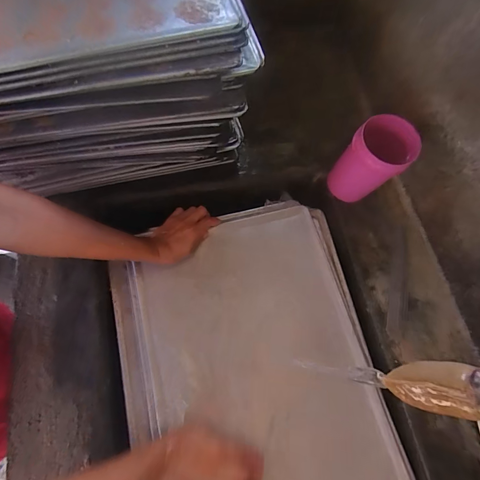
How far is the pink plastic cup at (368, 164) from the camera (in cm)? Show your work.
Opposite edges: (408, 121), (333, 197)
Actual span ≈ 17.1 cm
Apparent span = √((408 - 333)² + (197 - 121)²) = 107 px
Focal length ≈ 310 px
Depth = focal length · actual span / apparent span = 310 · 17.1 / 107 = 49.5 cm
